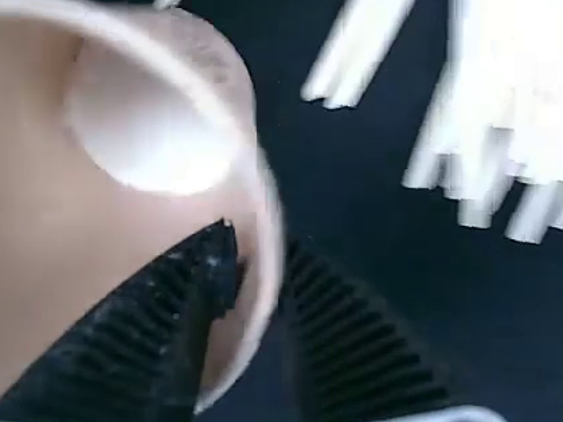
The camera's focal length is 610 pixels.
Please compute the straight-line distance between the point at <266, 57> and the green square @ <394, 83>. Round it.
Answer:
I'd need a view that shows the green square, and this one doesn't.
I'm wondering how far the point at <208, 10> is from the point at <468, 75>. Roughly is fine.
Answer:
83 mm
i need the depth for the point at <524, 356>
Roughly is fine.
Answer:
252 mm
